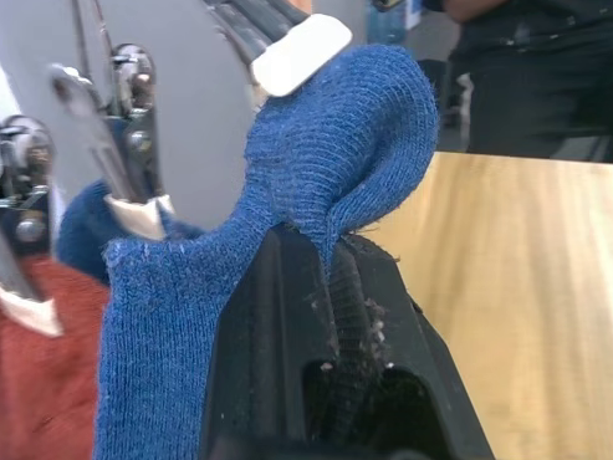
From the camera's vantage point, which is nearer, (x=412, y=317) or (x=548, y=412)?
(x=412, y=317)

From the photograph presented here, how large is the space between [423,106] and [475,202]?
0.373 metres

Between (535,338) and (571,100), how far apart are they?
2.663ft

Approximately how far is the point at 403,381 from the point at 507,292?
12.74 inches

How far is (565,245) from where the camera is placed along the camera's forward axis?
38.0cm

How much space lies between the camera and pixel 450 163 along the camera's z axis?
0.507 m

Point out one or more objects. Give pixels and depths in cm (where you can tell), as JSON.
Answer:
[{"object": "rust red sock", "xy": [18, 382]}, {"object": "person", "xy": [551, 1], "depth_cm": 93.5}, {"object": "end clip", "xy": [275, 25], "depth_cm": 10.8}]

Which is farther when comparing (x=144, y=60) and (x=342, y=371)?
(x=144, y=60)

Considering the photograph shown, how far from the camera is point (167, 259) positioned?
0.094 metres

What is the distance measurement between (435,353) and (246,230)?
0.045 metres

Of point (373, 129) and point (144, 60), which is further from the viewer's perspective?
point (144, 60)

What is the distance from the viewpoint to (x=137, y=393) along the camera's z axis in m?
0.090

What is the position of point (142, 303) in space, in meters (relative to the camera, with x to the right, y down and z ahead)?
(-0.031, 0.014, 0.093)

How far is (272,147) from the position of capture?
98mm

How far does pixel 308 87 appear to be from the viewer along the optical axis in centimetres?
10.6

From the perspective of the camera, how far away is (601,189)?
16.41 inches

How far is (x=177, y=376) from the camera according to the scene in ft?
0.304

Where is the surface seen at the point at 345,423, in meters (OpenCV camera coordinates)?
(0.005, 0.026, 0.069)
